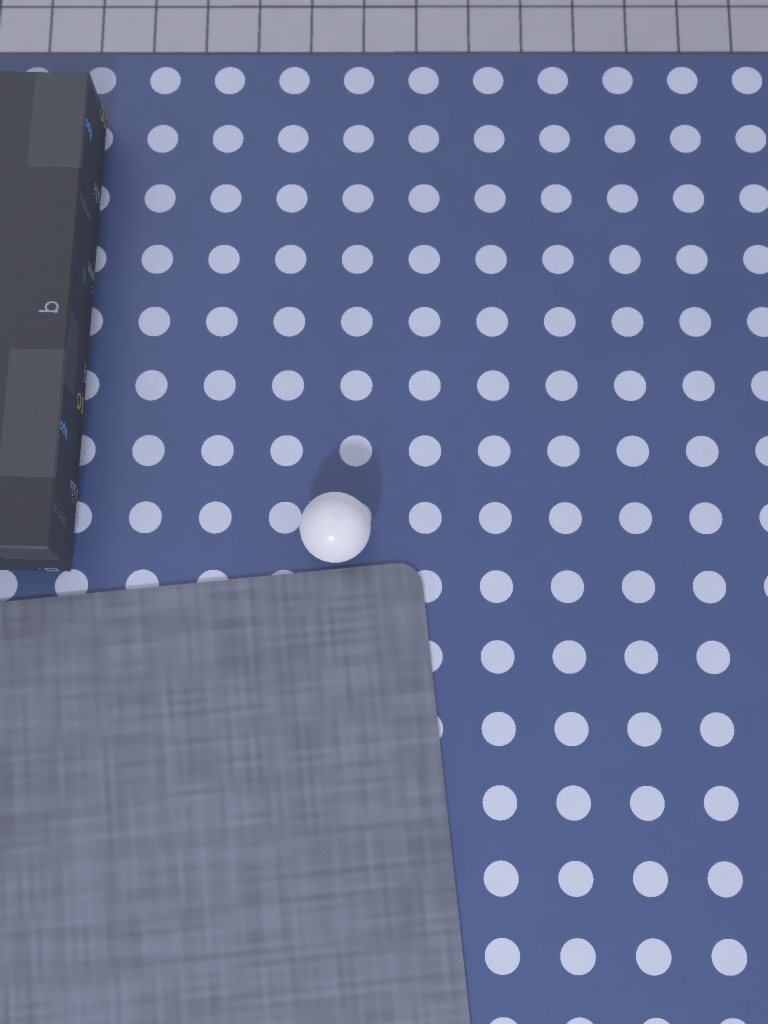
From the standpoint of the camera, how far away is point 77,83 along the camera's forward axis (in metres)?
0.55

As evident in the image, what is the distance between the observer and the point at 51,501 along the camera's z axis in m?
0.51

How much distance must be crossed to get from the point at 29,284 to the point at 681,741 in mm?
280

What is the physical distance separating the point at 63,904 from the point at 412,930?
0.12 meters

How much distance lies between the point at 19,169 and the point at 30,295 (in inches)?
1.95

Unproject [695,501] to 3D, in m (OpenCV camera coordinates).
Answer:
(0.113, -0.004, 0.543)

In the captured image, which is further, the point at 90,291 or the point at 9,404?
the point at 90,291

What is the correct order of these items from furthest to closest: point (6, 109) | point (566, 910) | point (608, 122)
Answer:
1. point (608, 122)
2. point (6, 109)
3. point (566, 910)

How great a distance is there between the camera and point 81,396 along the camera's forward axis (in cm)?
54.8

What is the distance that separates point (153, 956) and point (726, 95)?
1.269 ft

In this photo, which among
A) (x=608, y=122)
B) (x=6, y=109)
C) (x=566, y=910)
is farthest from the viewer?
(x=608, y=122)

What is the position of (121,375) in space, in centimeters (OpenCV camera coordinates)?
(-9.8, -5.1, 55.7)

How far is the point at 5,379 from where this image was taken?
1.702 feet

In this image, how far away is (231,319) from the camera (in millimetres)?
562

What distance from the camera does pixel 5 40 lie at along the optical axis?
1330 millimetres

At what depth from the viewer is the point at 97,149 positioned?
567 mm

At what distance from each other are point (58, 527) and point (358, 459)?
4.36 inches

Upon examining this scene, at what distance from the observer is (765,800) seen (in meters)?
0.52

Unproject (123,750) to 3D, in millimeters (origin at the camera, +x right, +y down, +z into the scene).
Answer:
(-91, 83, 520)

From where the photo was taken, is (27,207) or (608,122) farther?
(608,122)

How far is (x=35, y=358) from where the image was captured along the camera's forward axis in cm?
52.1

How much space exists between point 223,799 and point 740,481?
0.22 metres
